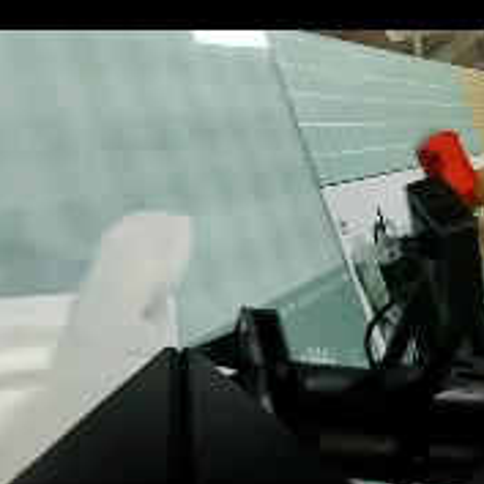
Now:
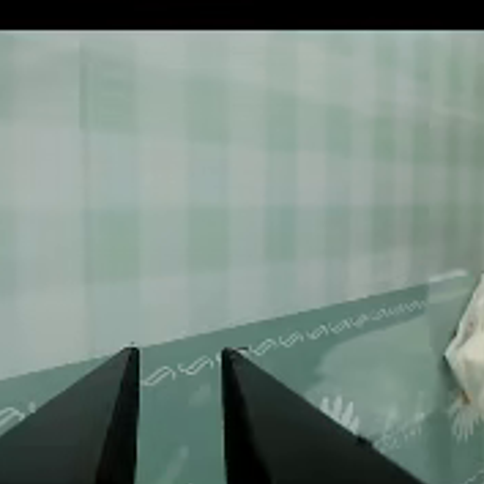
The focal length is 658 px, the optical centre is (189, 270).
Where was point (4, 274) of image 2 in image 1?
out of view
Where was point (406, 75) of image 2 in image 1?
[143, 153]
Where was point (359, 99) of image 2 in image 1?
[96, 191]
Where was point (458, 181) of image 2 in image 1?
[240, 222]
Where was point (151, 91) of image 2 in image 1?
out of view
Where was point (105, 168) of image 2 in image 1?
out of view
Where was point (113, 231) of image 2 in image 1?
out of view
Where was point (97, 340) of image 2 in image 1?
out of view
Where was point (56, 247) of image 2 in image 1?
out of view
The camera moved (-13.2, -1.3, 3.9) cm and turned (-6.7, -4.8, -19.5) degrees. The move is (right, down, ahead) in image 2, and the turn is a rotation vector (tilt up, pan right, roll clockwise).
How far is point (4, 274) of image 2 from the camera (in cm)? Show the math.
Same point in image 1: out of view, so can't triangulate
Estimated depth ≈ 29.8 cm
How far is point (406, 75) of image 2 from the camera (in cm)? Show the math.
Same point in image 1: (143, 153)
Lens distortion: small
Without the rotation = (143, 153) rotated by (6.7, 4.8, 19.5) degrees = (253, 73)
Parallax in x = 253 - 406 = -153 px
Pixels from centre = 253 - 189 = 64 px
Depth = (focal length · move right - pixels from centre · move ahead) / parallax = (658 · (-13.2) - 64 · 3.9) / (-153) = (-8685.6 - 249.6) / (-153) = -8935.2 / (-153) = 58.4 cm
